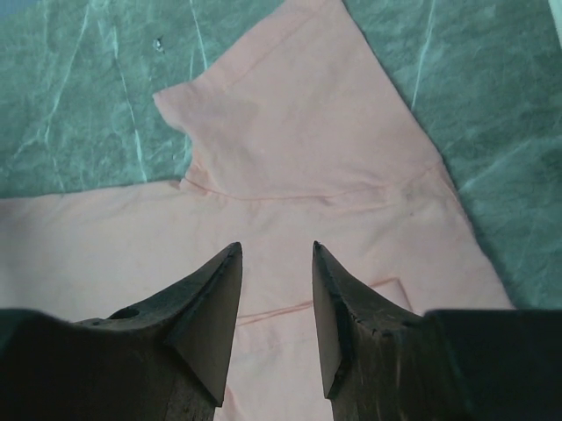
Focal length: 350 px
Prompt: So which is further, the spot at 298,120 or the spot at 482,40?
(A) the spot at 482,40
(B) the spot at 298,120
Response: (B)

Prompt: Give me the depth of the pink cloth near 299,132.
(A) 1 in
(B) 6 in
(C) 11 in
(D) 3 in
Response: (C)

Prompt: Could you tell me how far apart the pink cloth near 299,132 and the spot at 340,310 really are?
(A) 9 in
(B) 13 in
(C) 19 in
(D) 6 in
Response: (A)

Prompt: Please tell me the depth of the spot at 194,347 as seen from the camera.
(A) 16 in
(B) 5 in
(C) 3 in
(D) 9 in
Response: (C)

Prompt: How far away from the viewer does the spot at 293,396 sit?
(A) 12 in
(B) 3 in
(C) 2 in
(D) 6 in
Response: (A)

Prompt: Need depth of the spot at 165,26 from the camera.
(A) 13 in
(B) 21 in
(C) 8 in
(D) 34 in
Response: (A)

Prompt: How far does the spot at 340,310 lie from the point of view of this shot?
(A) 3 in
(B) 2 in
(C) 6 in
(D) 1 in
Response: (A)

